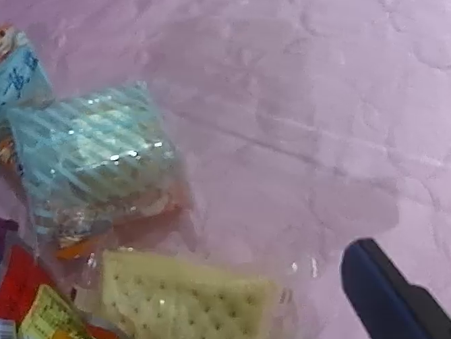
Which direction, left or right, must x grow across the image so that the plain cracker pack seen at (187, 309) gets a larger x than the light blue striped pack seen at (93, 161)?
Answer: right
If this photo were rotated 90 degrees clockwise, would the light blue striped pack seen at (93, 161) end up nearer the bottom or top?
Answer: top
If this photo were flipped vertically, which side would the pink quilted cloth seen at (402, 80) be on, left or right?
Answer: right
